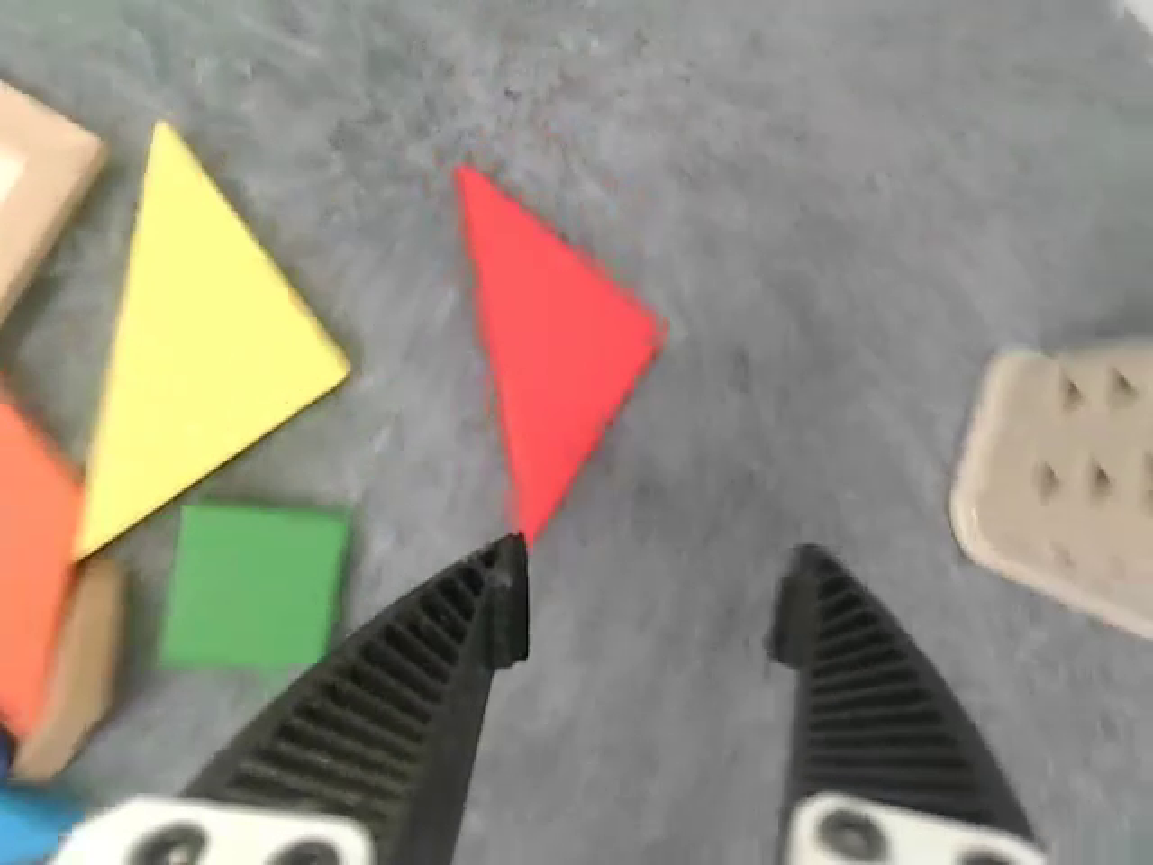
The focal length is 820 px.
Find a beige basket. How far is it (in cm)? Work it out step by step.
Location: (1062, 485)
Edge pixels: (1050, 354), (1050, 595)
Apparent size = 595 - 354 = 241 px
Physical size ≈ 7.3 cm
Depth = focal length · physical size / apparent size = 820 · 7.3 / 241 = 24.8 cm
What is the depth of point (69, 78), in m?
0.186
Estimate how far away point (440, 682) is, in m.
0.099
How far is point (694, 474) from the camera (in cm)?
23.4
